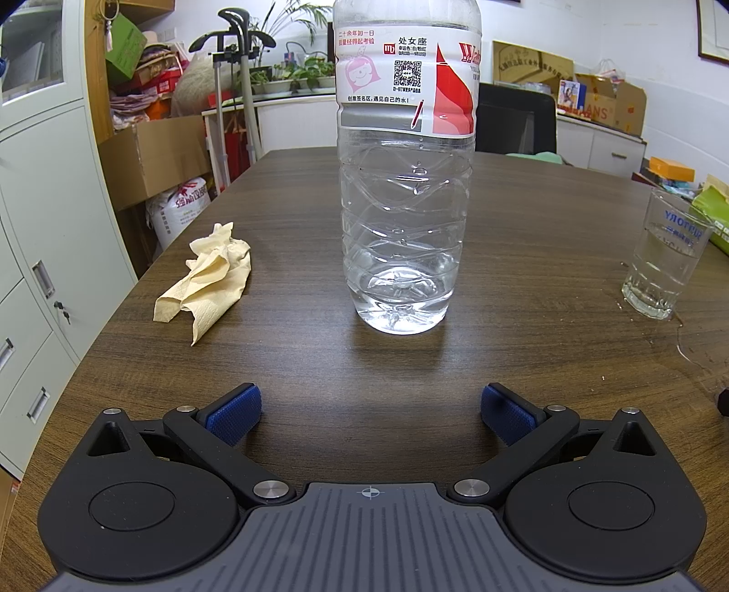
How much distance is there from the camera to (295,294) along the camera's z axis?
22.5 cm

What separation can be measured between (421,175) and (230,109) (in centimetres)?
164.0

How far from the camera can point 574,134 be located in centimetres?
138.8

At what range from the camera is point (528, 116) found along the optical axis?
118.2cm

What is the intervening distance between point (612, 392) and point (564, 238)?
0.198 metres

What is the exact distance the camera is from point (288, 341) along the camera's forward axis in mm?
190

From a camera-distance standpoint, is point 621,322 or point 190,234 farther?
point 190,234

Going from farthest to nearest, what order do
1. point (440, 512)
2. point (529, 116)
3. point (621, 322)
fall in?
point (529, 116)
point (621, 322)
point (440, 512)

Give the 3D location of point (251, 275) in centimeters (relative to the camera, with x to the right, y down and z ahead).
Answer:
(-9.2, -2.5, 24.4)

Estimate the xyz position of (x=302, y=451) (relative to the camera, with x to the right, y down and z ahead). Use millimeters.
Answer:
(-31, 62, 136)

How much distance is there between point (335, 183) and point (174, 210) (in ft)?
4.158

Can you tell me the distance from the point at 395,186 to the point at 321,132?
4.976 feet

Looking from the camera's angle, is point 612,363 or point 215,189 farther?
point 215,189

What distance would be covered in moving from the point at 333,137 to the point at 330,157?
1081mm

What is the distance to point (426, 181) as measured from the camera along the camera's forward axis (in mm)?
133

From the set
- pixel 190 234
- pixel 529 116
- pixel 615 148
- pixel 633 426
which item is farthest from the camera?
pixel 615 148

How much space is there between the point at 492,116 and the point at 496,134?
0.271ft

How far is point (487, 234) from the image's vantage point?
0.982 feet

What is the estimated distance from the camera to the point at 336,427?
0.147 m

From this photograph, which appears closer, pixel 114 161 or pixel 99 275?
pixel 99 275

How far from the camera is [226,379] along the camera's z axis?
166 millimetres

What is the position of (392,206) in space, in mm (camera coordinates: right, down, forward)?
(8, -44, 144)

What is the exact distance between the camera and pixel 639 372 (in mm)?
164
